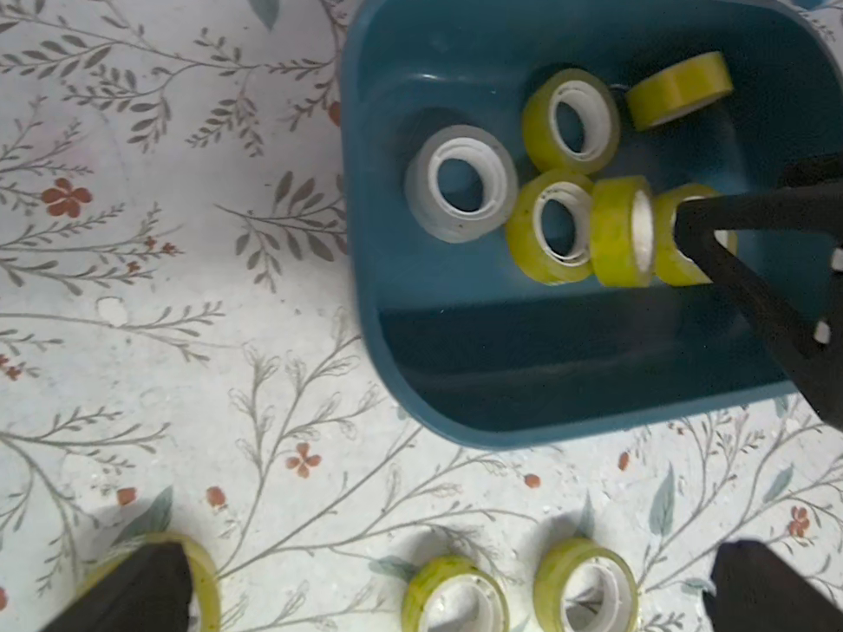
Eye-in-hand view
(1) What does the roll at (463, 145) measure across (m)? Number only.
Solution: 0.049
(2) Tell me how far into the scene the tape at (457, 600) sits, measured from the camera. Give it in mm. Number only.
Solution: 243
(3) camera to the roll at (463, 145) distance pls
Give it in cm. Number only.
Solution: 26.1
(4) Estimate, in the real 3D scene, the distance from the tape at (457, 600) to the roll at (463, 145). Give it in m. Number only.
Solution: 0.182
